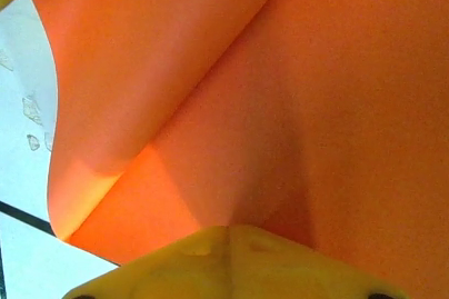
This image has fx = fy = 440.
Q1. Give me the side offset to the sheet located at (398, 61), measured from the fingertips. Use a full sentence.
A1. Compared with the fingertips, the sheet located at (398, 61) sits off to the side by 27 millimetres right.

